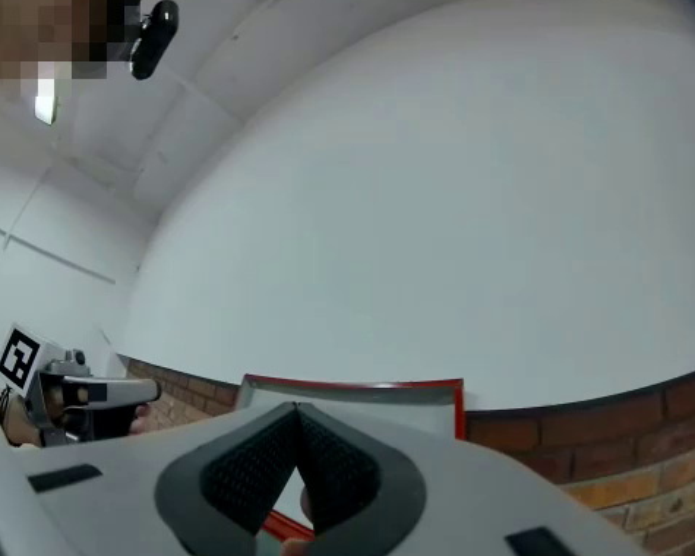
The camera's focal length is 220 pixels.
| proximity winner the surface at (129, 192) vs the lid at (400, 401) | The lid at (400, 401) |
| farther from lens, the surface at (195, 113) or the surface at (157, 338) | The surface at (195, 113) |
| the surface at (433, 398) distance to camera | 24.2 cm |
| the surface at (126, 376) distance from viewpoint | 129.0 cm |
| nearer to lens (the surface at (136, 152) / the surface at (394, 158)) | The surface at (394, 158) |
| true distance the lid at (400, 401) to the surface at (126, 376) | 242.1 cm |
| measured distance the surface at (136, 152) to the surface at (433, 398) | 258.1 cm |
